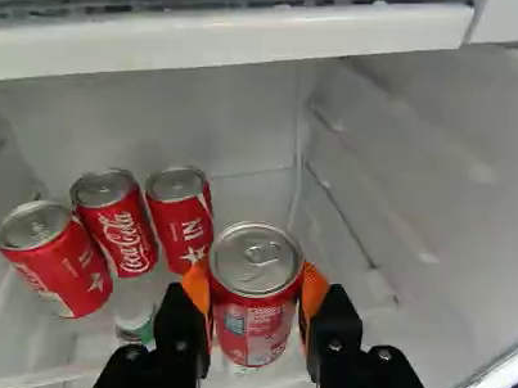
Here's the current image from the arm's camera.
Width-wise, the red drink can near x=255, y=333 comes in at 4.0 centimetres.
